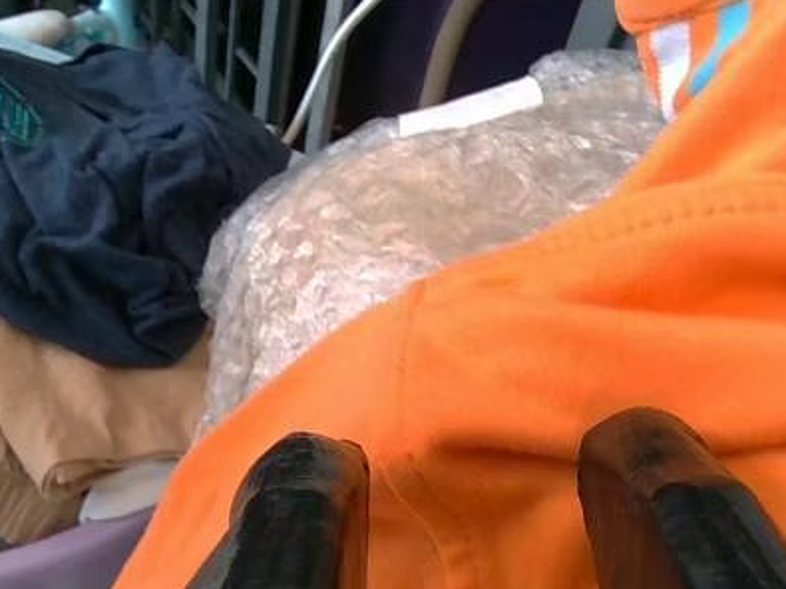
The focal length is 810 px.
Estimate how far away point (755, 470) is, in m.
0.10
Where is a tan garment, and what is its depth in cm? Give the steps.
Location: (14, 420)
Opposite edges: (12, 540), (65, 350)
Apparent size = √((65 − 12)² + (540 − 350)²) = 197 px
Actual size ≈ 8.8 cm
Distance = focal length × actual size / apparent size = 810 × 8.8 / 197 = 36.2 cm
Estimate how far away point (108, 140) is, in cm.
38.1
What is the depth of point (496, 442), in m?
0.10
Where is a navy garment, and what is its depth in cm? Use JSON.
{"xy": [72, 186], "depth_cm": 36.3}
